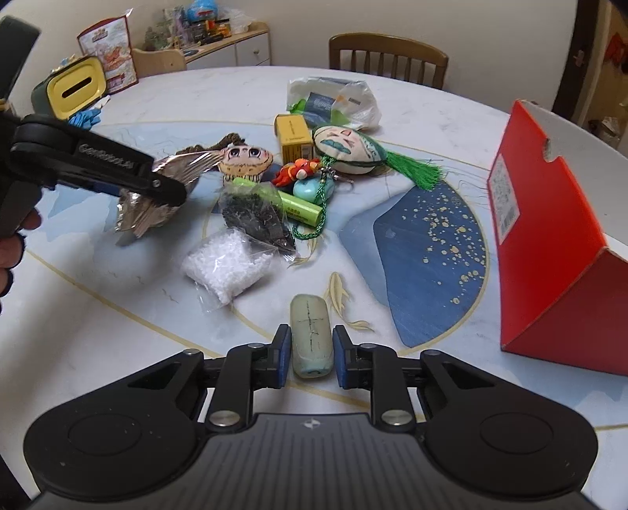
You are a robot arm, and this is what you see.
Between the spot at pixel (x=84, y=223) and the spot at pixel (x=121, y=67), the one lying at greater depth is the spot at pixel (x=121, y=67).
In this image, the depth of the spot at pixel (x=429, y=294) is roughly 0.196 metres.
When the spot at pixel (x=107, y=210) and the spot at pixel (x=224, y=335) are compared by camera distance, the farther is the spot at pixel (x=107, y=210).
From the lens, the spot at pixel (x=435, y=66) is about 0.853 metres away.
